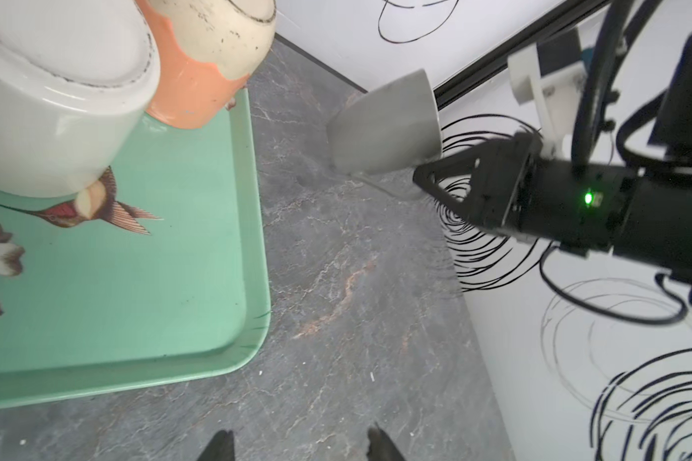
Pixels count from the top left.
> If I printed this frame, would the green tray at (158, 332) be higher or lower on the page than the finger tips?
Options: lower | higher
higher
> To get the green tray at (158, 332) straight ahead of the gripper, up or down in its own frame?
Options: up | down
down
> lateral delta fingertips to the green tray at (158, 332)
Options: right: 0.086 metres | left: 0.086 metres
left: 0.086 metres
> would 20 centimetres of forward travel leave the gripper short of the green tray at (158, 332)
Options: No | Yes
No
